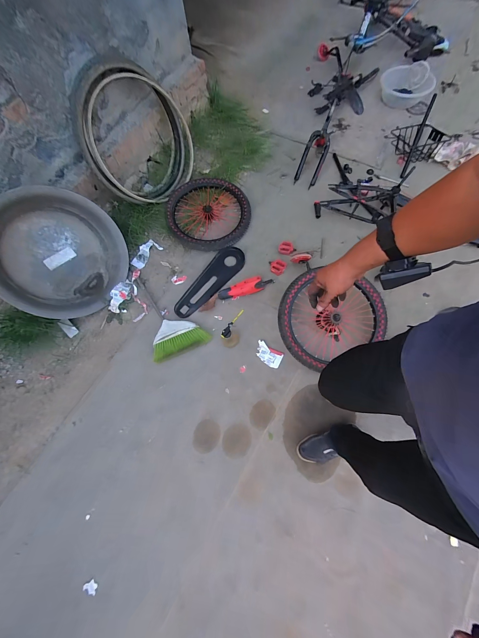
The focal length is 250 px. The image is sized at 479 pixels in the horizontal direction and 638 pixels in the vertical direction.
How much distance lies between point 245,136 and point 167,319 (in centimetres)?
137.4

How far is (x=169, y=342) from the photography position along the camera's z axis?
118.6 centimetres

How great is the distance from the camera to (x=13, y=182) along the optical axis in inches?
42.24

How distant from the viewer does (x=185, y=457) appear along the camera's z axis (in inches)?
41.06

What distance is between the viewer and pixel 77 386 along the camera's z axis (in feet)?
3.83

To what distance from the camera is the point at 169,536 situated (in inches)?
36.41

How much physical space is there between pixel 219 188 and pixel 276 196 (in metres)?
0.36

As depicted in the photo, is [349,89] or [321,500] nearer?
[321,500]

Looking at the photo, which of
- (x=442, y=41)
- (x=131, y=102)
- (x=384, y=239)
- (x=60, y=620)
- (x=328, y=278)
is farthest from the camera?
(x=442, y=41)

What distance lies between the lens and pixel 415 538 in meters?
0.89

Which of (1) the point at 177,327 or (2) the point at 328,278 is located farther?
(1) the point at 177,327

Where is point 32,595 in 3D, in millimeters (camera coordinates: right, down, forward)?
(-739, 988, 887)

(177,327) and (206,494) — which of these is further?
(177,327)

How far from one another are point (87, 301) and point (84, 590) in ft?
3.74

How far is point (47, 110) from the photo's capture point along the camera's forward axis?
108.5cm

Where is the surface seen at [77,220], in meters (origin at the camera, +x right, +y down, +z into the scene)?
(-0.828, -0.506, 1.272)

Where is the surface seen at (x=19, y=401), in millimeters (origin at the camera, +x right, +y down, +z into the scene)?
(-1015, 380, 1145)

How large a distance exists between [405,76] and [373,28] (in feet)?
1.39

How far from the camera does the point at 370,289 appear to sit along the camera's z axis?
3.709 ft

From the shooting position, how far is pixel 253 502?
3.248ft

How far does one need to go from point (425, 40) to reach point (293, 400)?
2.47m

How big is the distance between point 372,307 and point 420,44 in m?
1.91

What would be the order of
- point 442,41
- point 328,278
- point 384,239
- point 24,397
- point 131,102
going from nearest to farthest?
1. point 384,239
2. point 328,278
3. point 24,397
4. point 131,102
5. point 442,41
